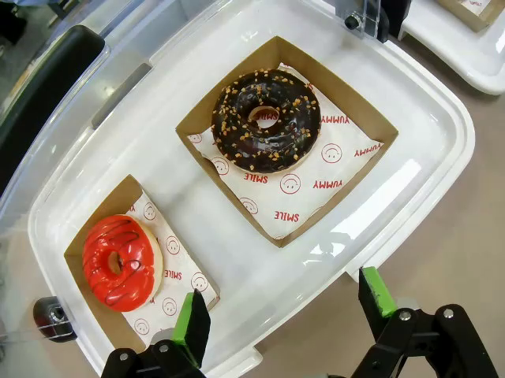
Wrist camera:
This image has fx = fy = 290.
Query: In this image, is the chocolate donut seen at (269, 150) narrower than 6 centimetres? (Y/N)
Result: N.
